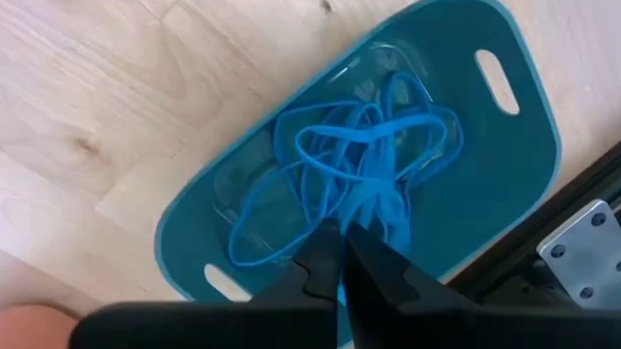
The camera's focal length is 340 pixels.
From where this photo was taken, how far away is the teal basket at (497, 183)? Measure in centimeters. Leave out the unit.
16.0
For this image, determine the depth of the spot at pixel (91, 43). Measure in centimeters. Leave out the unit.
14.3
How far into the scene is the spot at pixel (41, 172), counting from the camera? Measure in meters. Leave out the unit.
0.159
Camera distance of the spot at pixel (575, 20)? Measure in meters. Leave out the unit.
0.181
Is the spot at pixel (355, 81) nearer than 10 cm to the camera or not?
No
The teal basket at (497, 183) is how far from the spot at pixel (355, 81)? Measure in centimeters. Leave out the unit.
8.5
